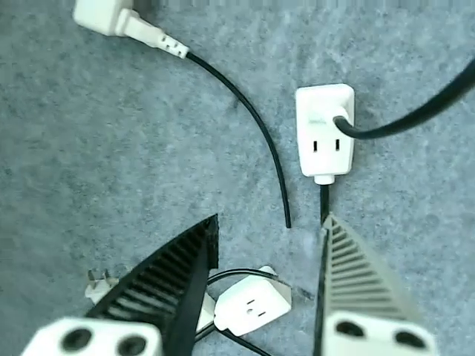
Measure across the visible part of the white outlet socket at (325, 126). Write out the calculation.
True size: about 5.6 cm
Endpoints: (324, 85), (328, 184)
Size in the image = sqrt((328 - 324)^2 + (184 - 85)^2) = 99 px
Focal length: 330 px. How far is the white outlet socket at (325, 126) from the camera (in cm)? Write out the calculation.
Depth = focal length * true size / size in the image = 330 * 5.6 / 99 = 18.7 cm
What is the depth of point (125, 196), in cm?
23.2
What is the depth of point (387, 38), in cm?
17.7
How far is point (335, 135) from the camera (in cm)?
17.7
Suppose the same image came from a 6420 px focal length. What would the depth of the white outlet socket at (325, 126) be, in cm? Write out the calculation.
Depth = focal length * true size / size in the image = 6420 * 5.6 / 99 = 363.2 cm
